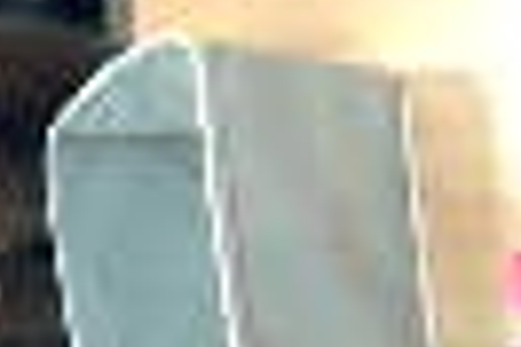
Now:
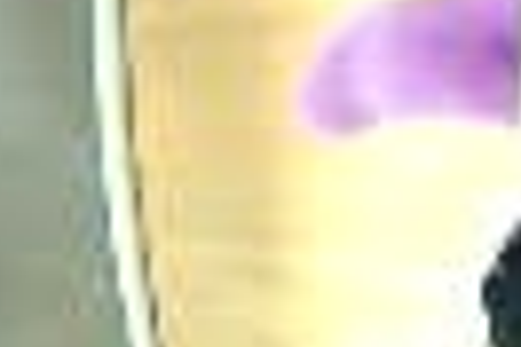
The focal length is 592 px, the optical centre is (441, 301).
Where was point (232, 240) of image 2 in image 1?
[484, 304]
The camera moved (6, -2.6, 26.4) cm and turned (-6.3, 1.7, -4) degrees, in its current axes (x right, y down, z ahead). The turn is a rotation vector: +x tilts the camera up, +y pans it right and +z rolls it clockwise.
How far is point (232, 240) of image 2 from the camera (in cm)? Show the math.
Match in image 1: (484, 304)
Lens distortion: too large to triangulate
Depth ≈ 11.6 cm
